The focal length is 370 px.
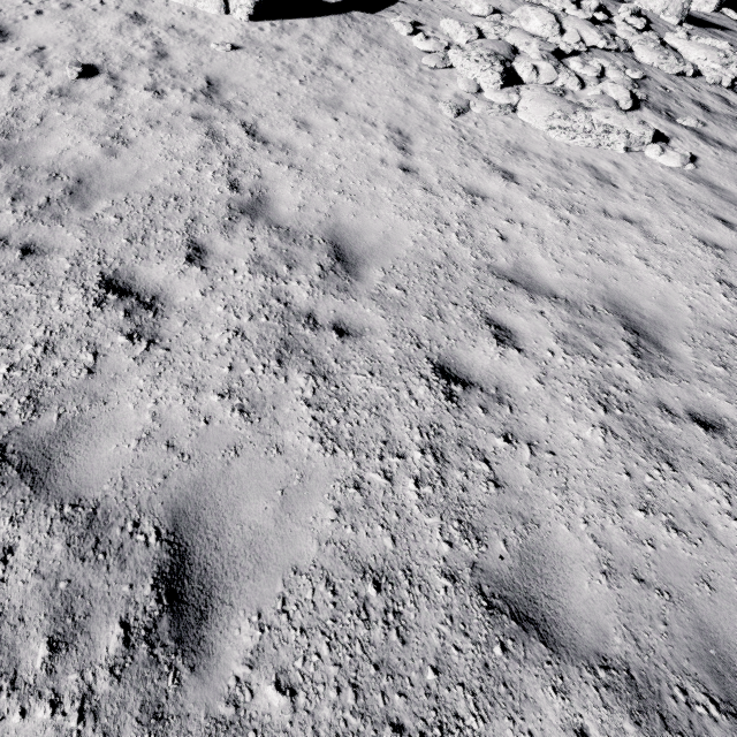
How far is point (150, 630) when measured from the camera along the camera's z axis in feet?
8.13

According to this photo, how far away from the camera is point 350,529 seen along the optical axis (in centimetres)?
303

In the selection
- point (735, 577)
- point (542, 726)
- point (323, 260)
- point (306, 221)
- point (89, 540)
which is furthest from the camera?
point (306, 221)

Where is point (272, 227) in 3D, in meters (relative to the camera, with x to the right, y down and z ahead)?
(-1.42, -2.08, 5.45)

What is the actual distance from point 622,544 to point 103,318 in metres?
5.64

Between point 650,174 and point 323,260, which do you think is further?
point 650,174

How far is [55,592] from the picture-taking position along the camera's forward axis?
8.38ft

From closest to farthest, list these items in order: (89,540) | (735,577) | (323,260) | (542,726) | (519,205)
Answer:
(542,726) < (89,540) < (735,577) < (323,260) < (519,205)

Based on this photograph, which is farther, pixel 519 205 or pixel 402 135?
pixel 402 135

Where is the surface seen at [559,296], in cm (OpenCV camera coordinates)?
(270, -102, 523)

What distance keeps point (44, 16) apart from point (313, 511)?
13.7 m

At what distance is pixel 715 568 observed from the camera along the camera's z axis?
3.11 m

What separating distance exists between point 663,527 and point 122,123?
9862 mm

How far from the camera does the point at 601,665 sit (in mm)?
2596

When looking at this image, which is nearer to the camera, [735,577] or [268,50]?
[735,577]

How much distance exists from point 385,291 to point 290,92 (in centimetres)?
629

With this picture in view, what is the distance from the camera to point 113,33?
29.2 feet

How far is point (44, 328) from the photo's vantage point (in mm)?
3969

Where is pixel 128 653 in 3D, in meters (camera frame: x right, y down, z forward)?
(-1.56, 1.85, 2.39)

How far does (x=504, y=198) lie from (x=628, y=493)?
528 cm

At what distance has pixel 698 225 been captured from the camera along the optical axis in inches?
262

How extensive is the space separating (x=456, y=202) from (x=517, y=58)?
716 centimetres

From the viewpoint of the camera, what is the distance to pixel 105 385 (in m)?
3.64
